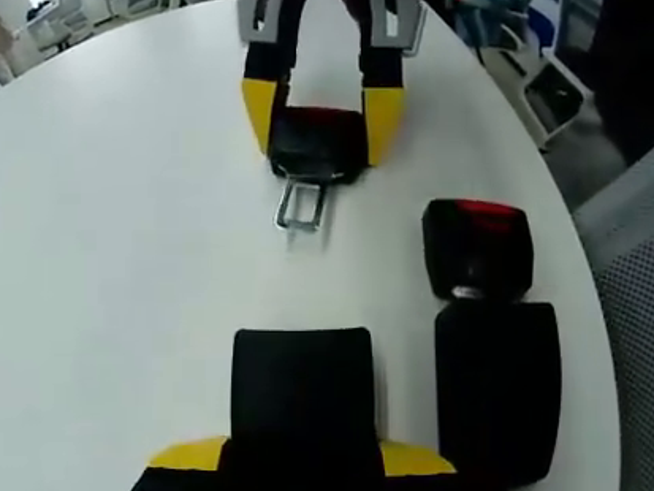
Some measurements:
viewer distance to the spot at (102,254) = 6.8 inches
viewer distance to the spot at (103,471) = 4.3 inches
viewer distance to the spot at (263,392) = 4.0 inches
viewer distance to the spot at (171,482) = 2.6 inches
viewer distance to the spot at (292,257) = 6.8 inches
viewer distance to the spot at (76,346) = 5.6 inches
